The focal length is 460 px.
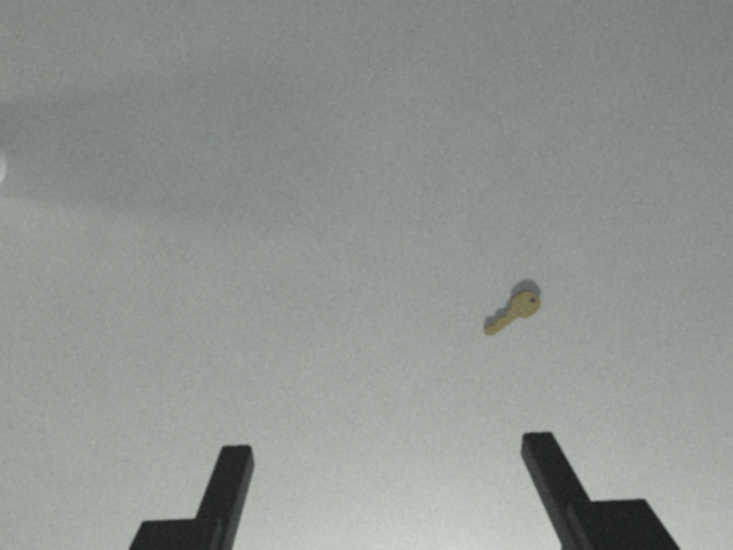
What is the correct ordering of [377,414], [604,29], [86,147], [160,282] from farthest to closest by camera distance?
[377,414], [160,282], [86,147], [604,29]

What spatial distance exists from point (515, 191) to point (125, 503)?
394 mm

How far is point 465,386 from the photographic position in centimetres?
33.7

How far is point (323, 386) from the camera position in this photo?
0.34 meters

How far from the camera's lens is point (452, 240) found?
0.974 ft

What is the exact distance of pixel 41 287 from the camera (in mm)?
312

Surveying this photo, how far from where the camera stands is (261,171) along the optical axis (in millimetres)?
282

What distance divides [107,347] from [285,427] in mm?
142

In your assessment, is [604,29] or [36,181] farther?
[36,181]

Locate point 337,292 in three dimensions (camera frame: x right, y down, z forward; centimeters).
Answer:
(-2.0, 1.2, 31.1)

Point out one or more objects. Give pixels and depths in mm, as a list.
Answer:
- key (515,311): 311 mm

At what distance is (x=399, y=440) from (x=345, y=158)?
217mm

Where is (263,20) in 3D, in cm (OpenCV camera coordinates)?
(-5.7, -14.1, 25.3)

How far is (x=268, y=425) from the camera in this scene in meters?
0.35

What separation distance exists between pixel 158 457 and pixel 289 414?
4.53 inches

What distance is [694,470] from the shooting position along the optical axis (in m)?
0.36

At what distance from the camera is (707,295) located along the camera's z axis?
309mm

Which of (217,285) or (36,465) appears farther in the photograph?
(36,465)
